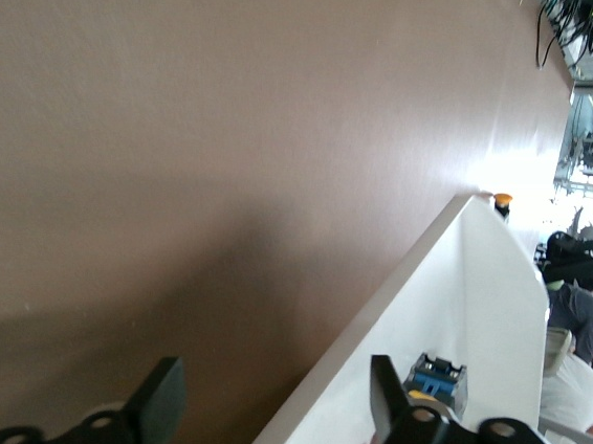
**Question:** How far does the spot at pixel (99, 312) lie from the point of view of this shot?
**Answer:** Approx. 0.237 m.

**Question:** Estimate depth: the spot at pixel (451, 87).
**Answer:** Approx. 0.545 m.

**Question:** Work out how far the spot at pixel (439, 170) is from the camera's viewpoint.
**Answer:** Approx. 0.576 m.

